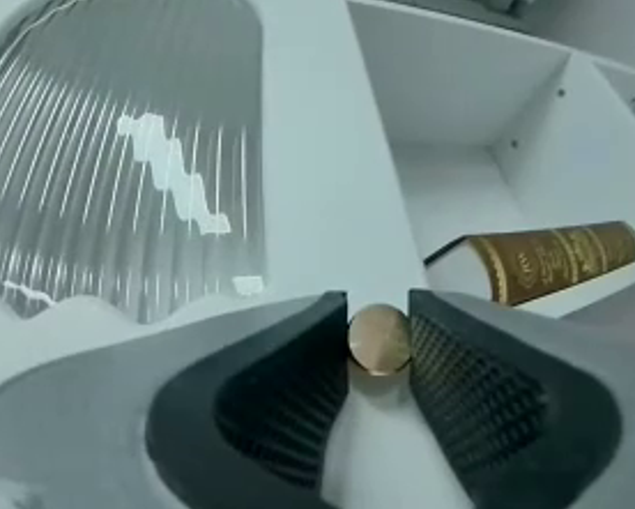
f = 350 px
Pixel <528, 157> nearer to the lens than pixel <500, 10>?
Yep

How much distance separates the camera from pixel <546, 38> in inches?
About 36.9in

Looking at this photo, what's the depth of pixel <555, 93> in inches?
About 16.3in

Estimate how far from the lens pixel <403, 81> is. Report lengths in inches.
About 15.7in

